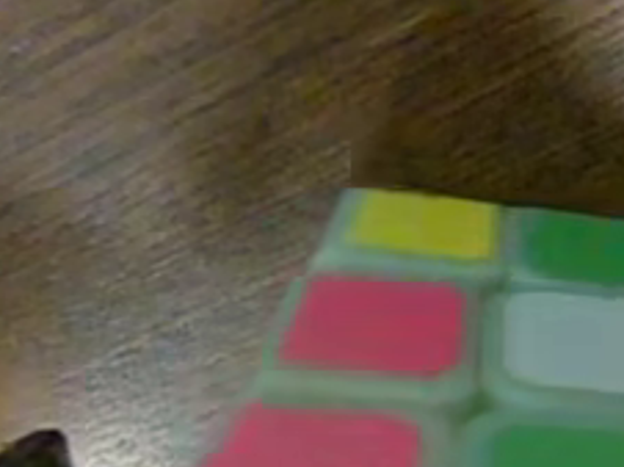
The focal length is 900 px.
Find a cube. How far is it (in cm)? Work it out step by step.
Location: (374, 346)
Edge pixels: (280, 334), (473, 346)
Apparent size = sqrt((473 - 280)^2 + (346 - 334)^2) = 193 px
True size ≈ 1.6 cm
Distance = focal length * true size / apparent size = 900 * 1.6 / 193 = 7.5 cm
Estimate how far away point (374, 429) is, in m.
0.07
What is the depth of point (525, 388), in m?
0.07
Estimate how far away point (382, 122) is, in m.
0.10
